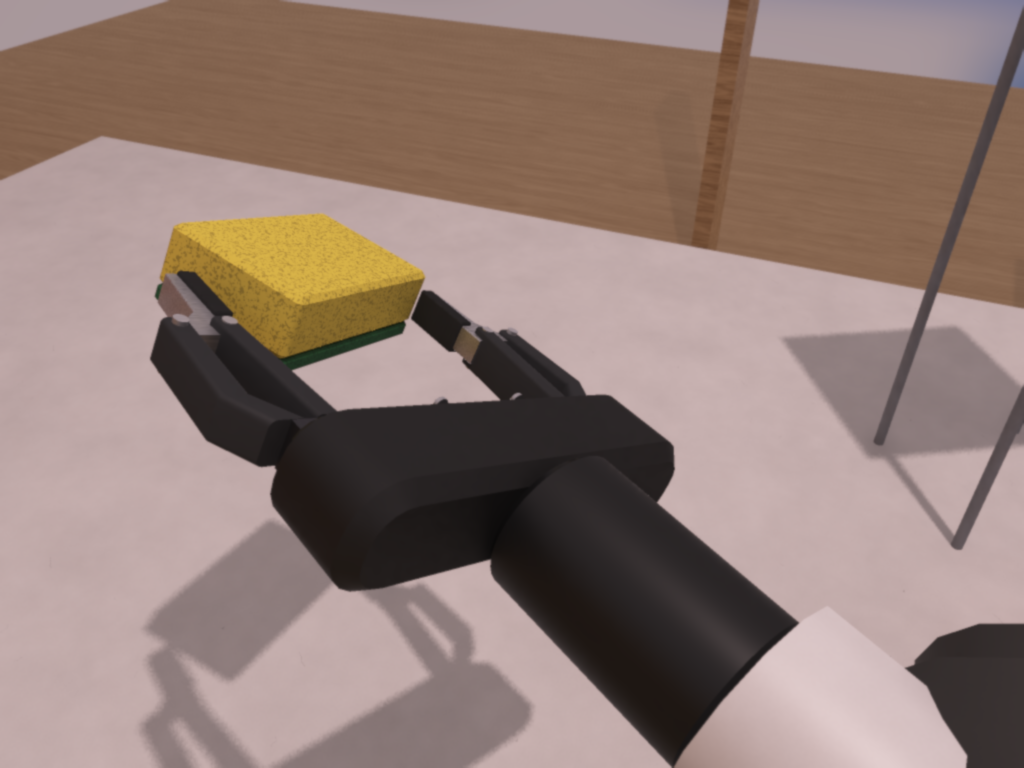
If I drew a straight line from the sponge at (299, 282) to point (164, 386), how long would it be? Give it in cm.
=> Around 44.9 cm
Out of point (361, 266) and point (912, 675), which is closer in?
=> Point (912, 675)
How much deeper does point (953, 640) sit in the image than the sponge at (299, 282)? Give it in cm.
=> Around 6.5 cm
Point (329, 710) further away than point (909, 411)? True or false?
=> False
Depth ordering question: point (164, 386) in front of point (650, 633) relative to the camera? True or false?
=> False
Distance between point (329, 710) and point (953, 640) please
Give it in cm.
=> Around 30.2 cm
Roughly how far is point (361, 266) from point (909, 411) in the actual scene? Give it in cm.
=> Around 51.0 cm
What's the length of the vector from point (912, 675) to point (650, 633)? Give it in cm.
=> Around 5.7 cm
